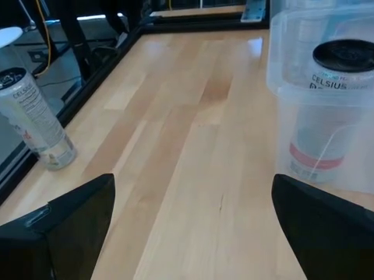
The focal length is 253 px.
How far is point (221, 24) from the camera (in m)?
0.654
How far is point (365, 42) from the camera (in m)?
0.237
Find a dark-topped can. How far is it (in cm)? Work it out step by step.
Pixel: (28, 116)
Opposite edges: (16, 131), (47, 105)
Span in pixels = sqrt((47 - 16)^2 + (131 - 105)^2) = 40 px
Real span: about 5.5 cm
Depth = focal length * real span / span in pixels = 253 * 5.5 / 40 = 34.8 cm
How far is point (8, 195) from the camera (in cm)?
38.5
